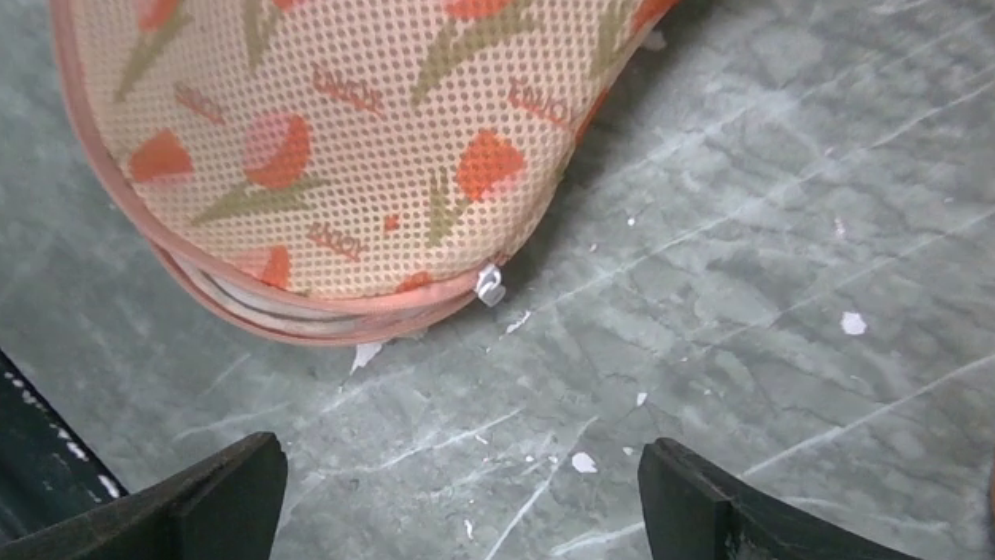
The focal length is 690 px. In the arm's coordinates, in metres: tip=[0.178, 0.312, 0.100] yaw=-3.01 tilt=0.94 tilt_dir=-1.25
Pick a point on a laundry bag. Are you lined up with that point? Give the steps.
Laundry bag: pixel (342, 129)
Where the gripper would land if lowered vertically: (538, 432)
Gap right in the picture ≈ -0.050 m
Gap up in the picture ≈ 0.091 m
Picture right, in the arm's axes = (cos(yaw), sin(yaw)) = (cos(-3.01), sin(-3.01)) = (-0.991, -0.131)
Picture up, in the arm's axes = (-sin(yaw), cos(yaw)) = (0.131, -0.991)
Move = gap right · picture right + gap up · picture up = -0.050 · (-0.991, -0.131) + 0.091 · (0.131, -0.991) = (0.061, -0.084) m
Target = tip + move = (0.178, 0.312) + (0.061, -0.084) = (0.239, 0.228) m
Length of the move = √(0.061² + (-0.084)²) = 0.104 m
Lined up (within 0.02 m)? 0.104 ≥ 0.02, so no
